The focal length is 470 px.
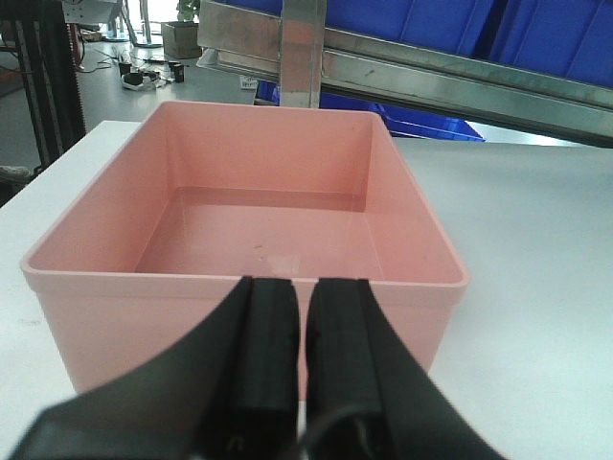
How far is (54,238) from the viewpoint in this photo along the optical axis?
275mm

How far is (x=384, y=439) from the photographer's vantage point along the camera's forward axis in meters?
0.064

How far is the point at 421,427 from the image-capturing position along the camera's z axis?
0.207ft

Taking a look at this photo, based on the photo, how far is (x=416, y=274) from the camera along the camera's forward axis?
1.131 ft

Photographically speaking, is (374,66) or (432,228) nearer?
(432,228)

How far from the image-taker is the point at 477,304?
400mm

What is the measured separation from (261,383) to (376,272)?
0.356m

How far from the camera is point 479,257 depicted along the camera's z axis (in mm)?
456

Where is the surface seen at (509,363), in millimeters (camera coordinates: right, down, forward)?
(154, 112, 344)

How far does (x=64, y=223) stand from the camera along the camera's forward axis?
0.287m

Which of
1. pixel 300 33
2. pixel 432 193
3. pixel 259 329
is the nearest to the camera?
pixel 259 329

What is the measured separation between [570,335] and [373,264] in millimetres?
162

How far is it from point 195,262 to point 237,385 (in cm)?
34.0

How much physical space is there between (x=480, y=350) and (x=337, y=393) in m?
0.319

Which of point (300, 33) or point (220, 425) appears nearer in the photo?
point (220, 425)

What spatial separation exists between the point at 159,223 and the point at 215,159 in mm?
102

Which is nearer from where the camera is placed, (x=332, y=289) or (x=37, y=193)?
(x=332, y=289)

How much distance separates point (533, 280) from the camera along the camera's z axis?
0.428m

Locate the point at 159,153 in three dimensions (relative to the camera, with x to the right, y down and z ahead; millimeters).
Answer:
(-137, -56, 478)

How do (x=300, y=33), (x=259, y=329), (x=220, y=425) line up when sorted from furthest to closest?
(x=300, y=33)
(x=259, y=329)
(x=220, y=425)

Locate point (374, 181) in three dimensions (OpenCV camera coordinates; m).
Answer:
(0.084, -0.029, 0.497)

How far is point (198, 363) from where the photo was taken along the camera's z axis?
7.5cm

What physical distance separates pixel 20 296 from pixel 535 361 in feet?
1.284
